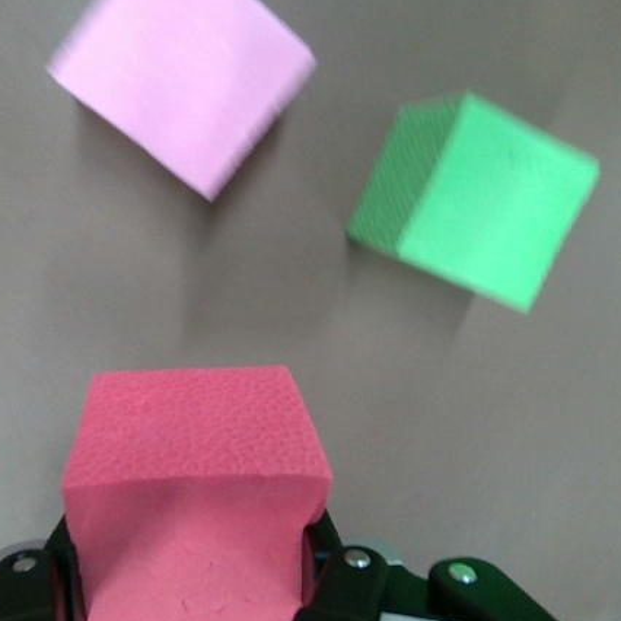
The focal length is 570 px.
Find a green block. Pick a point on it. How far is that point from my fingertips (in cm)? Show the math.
Where the fingertips would meet: at (199, 506), depth ≈ 16.4 cm
Green block: at (474, 197), depth ≈ 20.4 cm
Forward = object depth − fingertip depth = 20.4 − 16.4 = 4.0 cm
Right of the fingertips ≈ 9.7 cm
Down from the fingertips ≈ -9.7 cm
Distance = √(forward² + right² + down²) = √(4.0² + 9.7² + (-9.7)²) = 14.3 cm
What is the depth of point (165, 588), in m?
0.12
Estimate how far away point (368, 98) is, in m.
0.25
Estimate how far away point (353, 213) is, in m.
0.26
